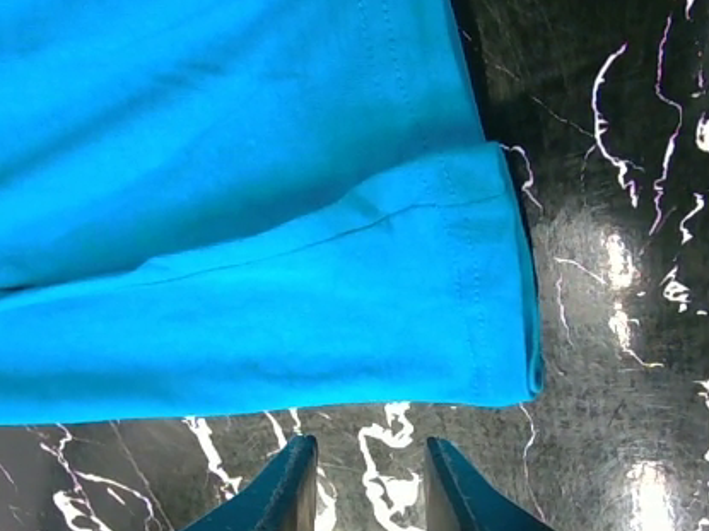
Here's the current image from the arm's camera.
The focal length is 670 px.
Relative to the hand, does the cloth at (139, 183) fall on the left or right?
I'm going with left.
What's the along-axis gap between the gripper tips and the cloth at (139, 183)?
Close to 98 millimetres.
